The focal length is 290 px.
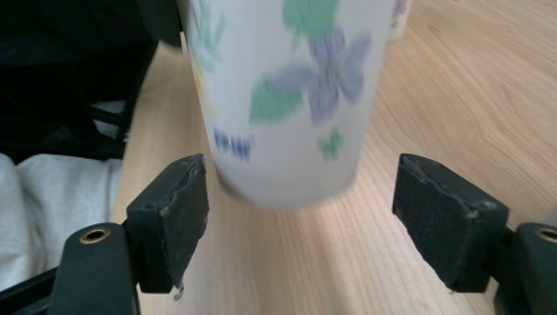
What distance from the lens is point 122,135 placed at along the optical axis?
15.22 inches

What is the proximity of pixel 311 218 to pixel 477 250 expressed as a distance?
0.138 m

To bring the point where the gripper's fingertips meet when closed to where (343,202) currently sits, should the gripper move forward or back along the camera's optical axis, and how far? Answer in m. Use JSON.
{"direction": "forward", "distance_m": 0.093}

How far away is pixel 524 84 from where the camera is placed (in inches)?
9.51

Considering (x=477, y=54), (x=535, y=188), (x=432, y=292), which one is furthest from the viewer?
(x=477, y=54)

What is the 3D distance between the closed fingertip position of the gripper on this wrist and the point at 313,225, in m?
0.097

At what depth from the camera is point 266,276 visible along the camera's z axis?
0.601ft

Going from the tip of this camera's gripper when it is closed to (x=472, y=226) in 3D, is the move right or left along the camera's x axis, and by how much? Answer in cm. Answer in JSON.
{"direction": "right", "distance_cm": 3.6}

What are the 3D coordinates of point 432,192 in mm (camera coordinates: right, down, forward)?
(43, 10, 79)

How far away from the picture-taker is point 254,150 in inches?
3.29

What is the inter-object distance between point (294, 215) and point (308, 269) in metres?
0.039

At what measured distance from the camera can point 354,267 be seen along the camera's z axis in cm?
17.6

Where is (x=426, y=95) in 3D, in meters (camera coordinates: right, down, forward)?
(0.133, -0.056, 0.255)

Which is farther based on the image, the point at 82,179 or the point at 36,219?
the point at 82,179

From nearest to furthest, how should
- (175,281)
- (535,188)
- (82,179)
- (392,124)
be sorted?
(175,281)
(535,188)
(392,124)
(82,179)

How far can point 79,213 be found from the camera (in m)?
0.261

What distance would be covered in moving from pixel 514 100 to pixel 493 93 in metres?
0.016

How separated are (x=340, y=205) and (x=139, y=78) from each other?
306mm

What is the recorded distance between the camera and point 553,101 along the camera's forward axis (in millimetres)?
224

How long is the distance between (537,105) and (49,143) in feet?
1.548

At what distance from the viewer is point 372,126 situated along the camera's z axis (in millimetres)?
244

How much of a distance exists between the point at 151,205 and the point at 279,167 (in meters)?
0.036

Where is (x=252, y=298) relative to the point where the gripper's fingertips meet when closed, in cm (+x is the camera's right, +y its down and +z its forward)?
(-2.4, 8.1, 6.4)

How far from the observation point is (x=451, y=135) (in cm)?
22.3

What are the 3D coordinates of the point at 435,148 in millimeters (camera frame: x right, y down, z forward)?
(121, -6, 218)

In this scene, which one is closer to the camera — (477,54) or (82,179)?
(477,54)

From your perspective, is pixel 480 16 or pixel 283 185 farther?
pixel 480 16
